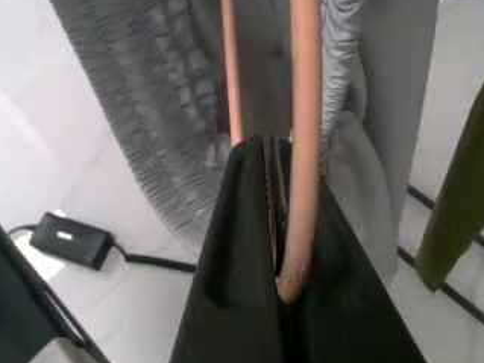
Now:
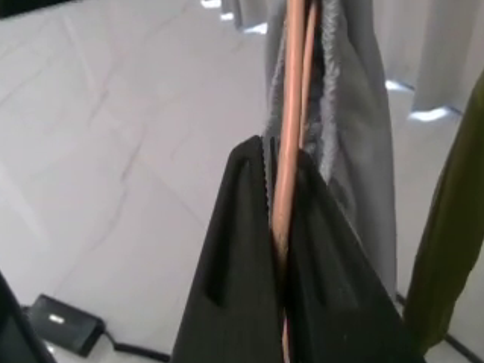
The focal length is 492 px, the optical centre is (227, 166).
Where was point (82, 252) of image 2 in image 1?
[83, 166]
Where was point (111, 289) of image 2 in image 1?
[116, 201]
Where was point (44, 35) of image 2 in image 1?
out of view
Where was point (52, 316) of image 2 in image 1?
[59, 233]
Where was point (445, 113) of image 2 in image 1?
out of view
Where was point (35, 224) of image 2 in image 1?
[31, 140]
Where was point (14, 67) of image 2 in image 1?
out of view
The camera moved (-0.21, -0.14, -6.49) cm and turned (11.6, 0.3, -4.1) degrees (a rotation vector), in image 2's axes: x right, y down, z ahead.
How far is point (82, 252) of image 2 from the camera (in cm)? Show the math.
In image 1: (83, 166)
Lens distortion: small
With the camera's turn undone = (83, 166) rotated by (-11.6, -0.3, 4.1) degrees = (74, 256)
Parallax in x = 74 − 82 = -8 px, too small to triangulate
Depth by eye ≈ 143.1 cm
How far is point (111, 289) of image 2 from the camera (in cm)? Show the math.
In image 1: (116, 201)
Lens distortion: small
With the camera's turn undone = (116, 201) rotated by (-11.6, -0.3, 4.1) degrees = (103, 295)
Parallax in x = 103 − 111 = -8 px, too small to triangulate
Depth by eye ≈ 133.5 cm
